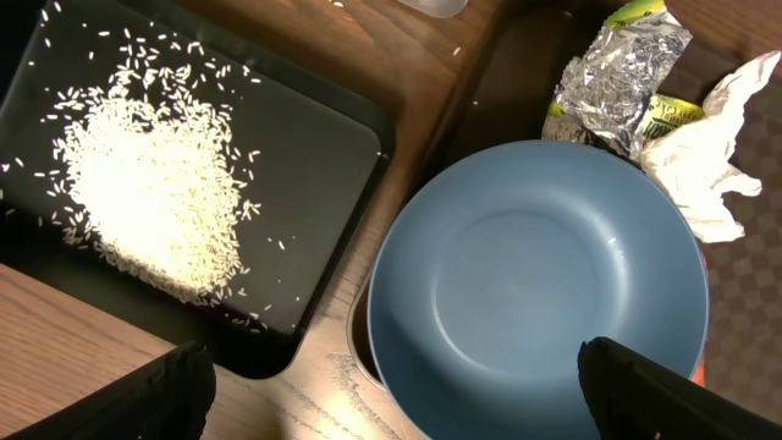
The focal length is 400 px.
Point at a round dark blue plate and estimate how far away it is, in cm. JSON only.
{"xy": [537, 281], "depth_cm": 27.8}
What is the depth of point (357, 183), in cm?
27.3
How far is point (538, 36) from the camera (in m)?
0.27
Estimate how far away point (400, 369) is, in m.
0.25
